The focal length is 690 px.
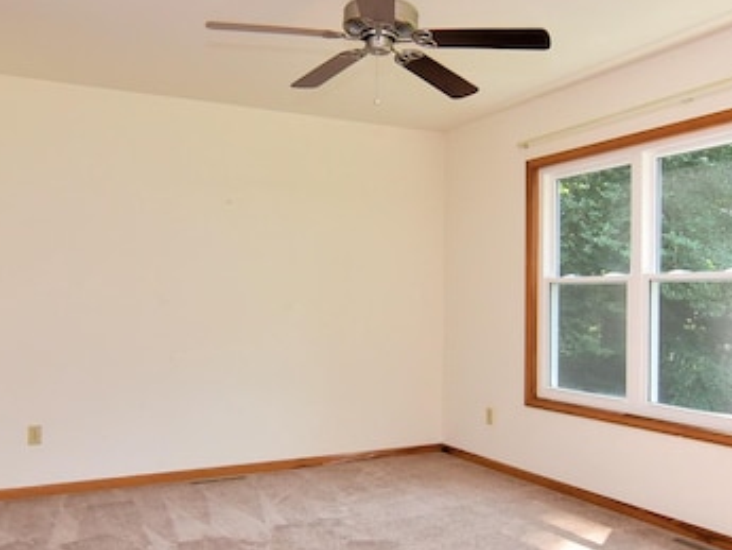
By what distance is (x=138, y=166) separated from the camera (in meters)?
4.53

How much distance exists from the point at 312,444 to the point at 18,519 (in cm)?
198

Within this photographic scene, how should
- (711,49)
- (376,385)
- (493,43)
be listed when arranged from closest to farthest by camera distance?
(493,43) → (711,49) → (376,385)

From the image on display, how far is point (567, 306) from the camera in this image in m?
4.53

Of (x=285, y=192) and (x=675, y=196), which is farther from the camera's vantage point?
(x=285, y=192)

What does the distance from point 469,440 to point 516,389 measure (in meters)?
0.69

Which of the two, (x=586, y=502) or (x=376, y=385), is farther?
(x=376, y=385)

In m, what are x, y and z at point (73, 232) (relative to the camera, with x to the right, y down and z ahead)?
(-1.84, -0.26, 4.35)

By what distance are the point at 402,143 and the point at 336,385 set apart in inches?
77.0

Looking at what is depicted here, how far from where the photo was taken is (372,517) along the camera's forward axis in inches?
148

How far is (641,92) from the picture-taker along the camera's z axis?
3867 millimetres

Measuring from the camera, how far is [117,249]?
14.6 ft

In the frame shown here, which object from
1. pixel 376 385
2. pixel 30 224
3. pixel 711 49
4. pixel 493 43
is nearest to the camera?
pixel 493 43

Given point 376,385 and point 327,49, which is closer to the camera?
point 327,49

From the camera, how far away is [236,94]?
4.53 m

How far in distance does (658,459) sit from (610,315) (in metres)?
0.92

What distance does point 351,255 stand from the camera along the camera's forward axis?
5227 mm

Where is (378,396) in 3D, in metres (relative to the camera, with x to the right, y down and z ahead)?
(0.10, 0.94, 5.29)

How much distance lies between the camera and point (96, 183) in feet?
14.5

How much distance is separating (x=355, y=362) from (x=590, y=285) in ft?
6.03

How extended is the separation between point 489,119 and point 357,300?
1662 millimetres

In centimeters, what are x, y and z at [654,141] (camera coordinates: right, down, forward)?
(161, -74, 383)

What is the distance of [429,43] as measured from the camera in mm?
2680
